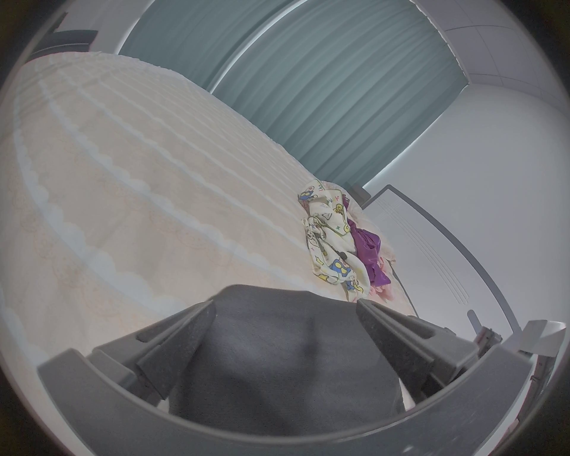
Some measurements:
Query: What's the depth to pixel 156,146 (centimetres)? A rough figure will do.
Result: 15 cm.
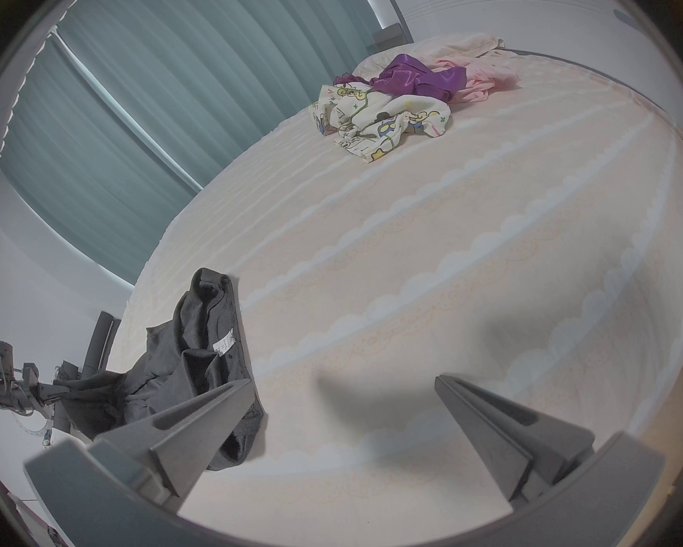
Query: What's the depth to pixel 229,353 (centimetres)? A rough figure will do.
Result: 17 cm.
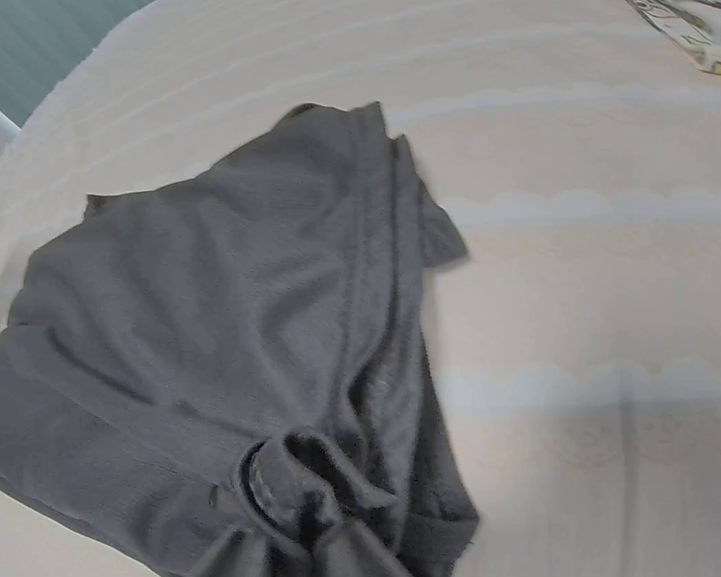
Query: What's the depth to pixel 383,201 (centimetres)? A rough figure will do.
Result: 17 cm.
